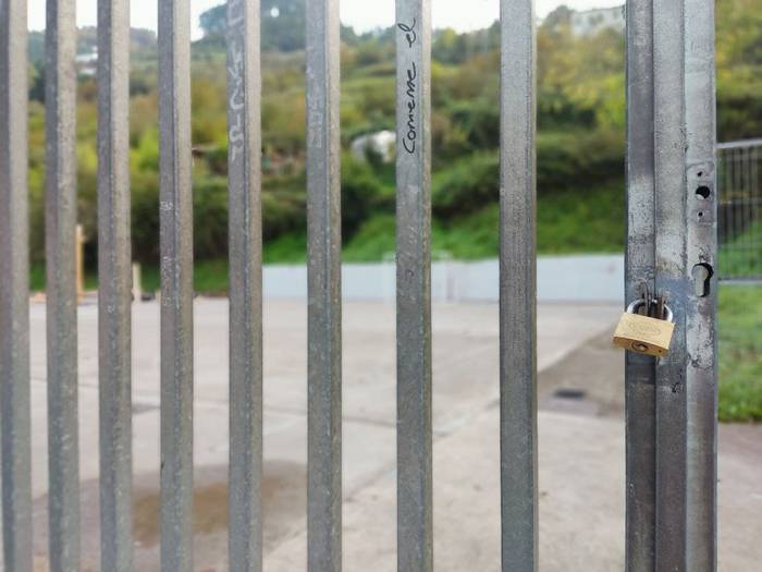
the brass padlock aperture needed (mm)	48
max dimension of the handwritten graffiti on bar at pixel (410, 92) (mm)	130
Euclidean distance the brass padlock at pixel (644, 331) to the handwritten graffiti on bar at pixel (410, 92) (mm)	318
